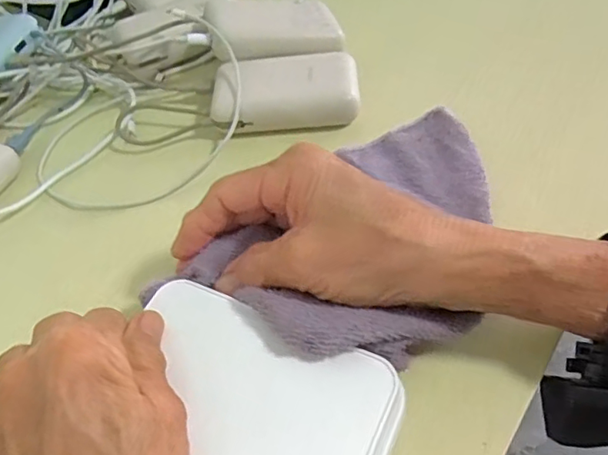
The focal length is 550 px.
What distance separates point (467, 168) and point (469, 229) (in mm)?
113

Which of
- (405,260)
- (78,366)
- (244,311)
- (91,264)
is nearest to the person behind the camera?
(78,366)

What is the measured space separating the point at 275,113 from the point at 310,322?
0.618ft

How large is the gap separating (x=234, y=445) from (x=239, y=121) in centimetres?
22.7

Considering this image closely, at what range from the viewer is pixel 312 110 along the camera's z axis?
382mm

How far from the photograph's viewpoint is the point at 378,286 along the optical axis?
230 mm

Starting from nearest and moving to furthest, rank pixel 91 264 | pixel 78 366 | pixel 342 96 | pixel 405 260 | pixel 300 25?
pixel 78 366 < pixel 405 260 < pixel 91 264 < pixel 342 96 < pixel 300 25

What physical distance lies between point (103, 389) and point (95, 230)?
0.18 metres

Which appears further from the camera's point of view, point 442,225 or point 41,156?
point 41,156

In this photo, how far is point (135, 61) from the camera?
17.52 inches

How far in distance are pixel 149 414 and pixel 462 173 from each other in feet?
0.75

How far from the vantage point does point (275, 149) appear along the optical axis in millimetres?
387

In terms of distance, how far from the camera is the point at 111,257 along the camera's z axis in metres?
0.34

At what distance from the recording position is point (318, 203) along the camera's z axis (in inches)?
9.36

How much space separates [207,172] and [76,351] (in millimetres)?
199

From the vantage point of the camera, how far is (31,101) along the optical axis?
1.482 feet

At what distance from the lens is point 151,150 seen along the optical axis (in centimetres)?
39.5

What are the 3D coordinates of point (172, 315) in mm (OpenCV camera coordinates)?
(-63, 42, 262)

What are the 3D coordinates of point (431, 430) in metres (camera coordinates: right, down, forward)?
(0.058, 0.093, 0.251)

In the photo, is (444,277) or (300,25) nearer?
(444,277)

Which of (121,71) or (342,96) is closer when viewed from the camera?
(342,96)

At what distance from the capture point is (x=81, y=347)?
0.19 meters

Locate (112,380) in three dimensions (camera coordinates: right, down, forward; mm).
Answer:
(-67, 54, 194)
